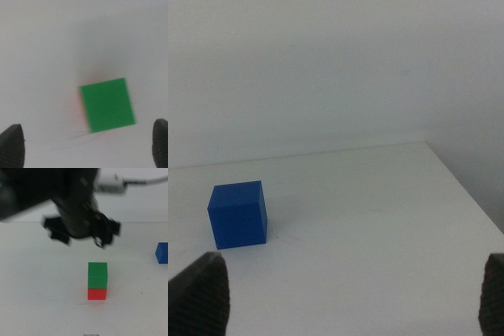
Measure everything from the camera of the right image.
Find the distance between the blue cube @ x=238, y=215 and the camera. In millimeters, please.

434 mm from the camera.

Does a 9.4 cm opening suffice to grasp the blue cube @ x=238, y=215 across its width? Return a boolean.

True

